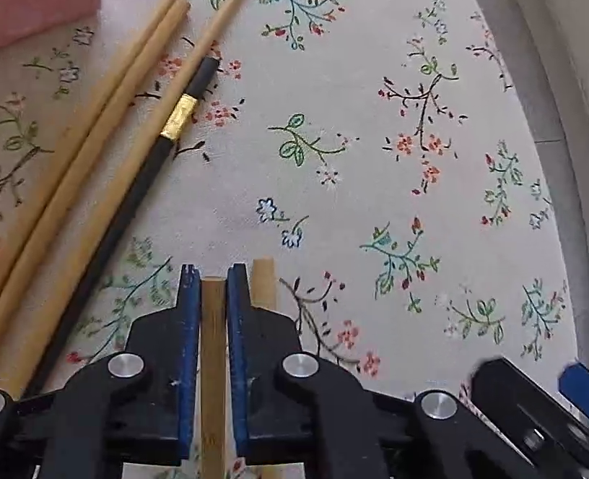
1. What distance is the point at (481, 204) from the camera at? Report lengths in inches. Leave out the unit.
9.0
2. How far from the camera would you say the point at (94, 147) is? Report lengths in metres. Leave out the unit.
0.155
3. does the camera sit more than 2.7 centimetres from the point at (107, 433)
yes
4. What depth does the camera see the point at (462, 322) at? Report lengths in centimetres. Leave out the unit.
21.5
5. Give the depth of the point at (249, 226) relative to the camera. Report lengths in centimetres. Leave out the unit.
17.7
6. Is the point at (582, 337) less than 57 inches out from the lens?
yes
